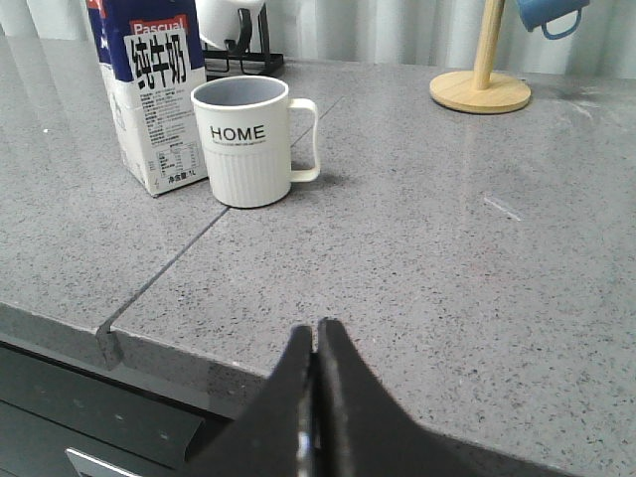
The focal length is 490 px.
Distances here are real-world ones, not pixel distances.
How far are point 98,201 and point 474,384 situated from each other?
365 mm

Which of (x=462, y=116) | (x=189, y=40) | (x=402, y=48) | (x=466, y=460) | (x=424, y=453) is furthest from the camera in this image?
(x=402, y=48)

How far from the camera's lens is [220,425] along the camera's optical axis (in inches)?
13.52

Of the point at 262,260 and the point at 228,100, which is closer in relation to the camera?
the point at 262,260

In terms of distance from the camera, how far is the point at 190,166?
0.472 m

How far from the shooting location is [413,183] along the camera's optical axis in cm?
46.7

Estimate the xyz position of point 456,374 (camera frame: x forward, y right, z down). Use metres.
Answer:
(0.284, 0.082, 0.085)

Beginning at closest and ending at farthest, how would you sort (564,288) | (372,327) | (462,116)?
1. (372,327)
2. (564,288)
3. (462,116)

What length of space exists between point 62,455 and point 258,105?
375 millimetres

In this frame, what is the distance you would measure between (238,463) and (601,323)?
0.314 metres

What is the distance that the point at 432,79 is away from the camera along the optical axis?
0.715 m

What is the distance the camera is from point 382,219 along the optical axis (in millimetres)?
418

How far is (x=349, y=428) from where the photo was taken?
0.235 ft

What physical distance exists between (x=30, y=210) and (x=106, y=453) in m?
0.228

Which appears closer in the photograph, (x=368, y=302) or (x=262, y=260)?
(x=368, y=302)

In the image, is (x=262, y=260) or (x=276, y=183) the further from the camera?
(x=276, y=183)

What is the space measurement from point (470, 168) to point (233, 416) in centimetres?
32.2

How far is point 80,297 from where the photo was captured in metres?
0.351

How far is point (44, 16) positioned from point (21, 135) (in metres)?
0.581

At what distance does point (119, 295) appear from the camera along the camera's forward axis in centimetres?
35.1

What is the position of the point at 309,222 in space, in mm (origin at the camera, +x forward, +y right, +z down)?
(419, -5, -4)

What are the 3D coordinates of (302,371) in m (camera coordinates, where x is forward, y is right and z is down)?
(0.089, -0.002, 0.026)

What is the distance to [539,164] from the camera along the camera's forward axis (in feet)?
1.600
